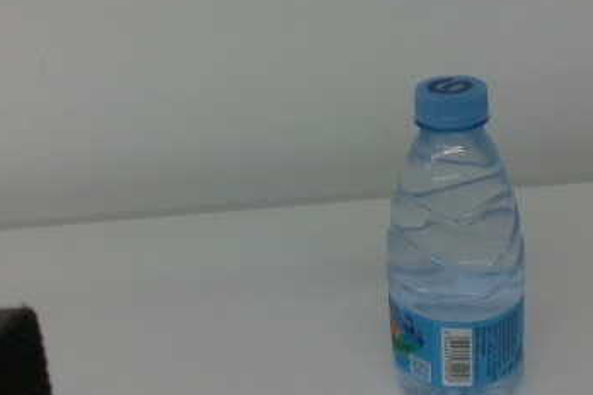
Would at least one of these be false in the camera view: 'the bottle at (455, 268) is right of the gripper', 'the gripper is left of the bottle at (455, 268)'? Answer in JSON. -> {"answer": "no"}
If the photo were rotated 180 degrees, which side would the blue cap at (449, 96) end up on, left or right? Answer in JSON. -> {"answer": "left"}
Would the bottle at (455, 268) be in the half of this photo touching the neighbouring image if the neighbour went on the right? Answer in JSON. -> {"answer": "yes"}
